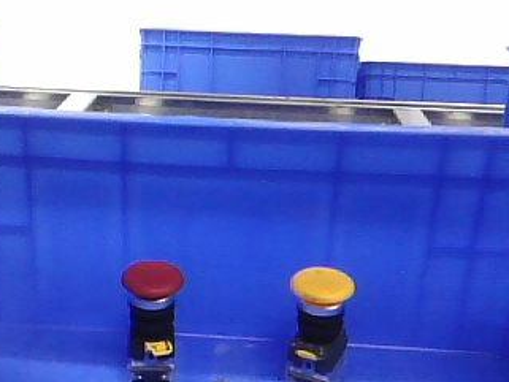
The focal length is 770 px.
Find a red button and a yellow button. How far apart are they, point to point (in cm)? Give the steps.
Red button: pixel (153, 281), depth ≈ 46.7 cm
Yellow button: pixel (322, 286), depth ≈ 46.1 cm
Difference across the image ≈ 10.1 cm
Depth difference = 46.7 − 46.1 = 0.6 cm
Total distance = √(difference across the image² + depth difference²) = √(10.1² + 0.6²) = 10.1 cm
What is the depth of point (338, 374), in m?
0.486
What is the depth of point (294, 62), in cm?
141.9
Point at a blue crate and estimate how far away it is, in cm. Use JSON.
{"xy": [438, 83], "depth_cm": 166.1}
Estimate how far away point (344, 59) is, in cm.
141.4
